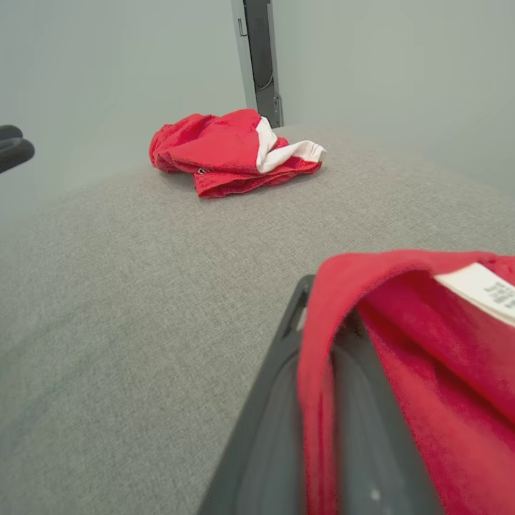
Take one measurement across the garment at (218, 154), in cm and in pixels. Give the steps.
True span: about 19.0 cm
Edge pixels: (151, 160), (320, 145)
Span in the image = sqrt((320 - 151)^2 + (160 - 145)^2) = 170 px
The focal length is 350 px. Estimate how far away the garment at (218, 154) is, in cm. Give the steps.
Distance = focal length * true span / span in the image = 350 * 19.0 / 170 = 39.1 cm
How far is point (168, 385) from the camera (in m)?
0.210
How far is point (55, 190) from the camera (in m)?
0.755
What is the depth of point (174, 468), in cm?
17.7
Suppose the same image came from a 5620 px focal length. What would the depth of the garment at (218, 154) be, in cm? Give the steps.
Distance = focal length * true span / span in the image = 5620 * 19.0 / 170 = 628.1 cm
